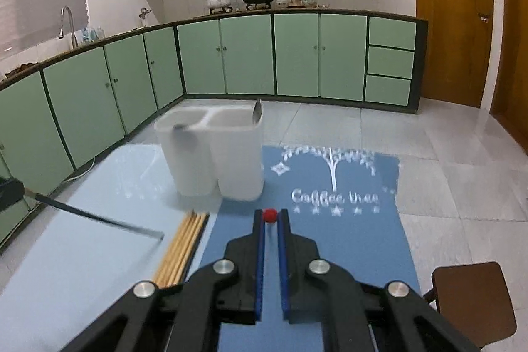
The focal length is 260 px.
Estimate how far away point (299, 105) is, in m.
2.07
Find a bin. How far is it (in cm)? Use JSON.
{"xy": [186, 150], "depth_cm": 33.8}
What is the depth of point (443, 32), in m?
1.81
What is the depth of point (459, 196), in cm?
102.8
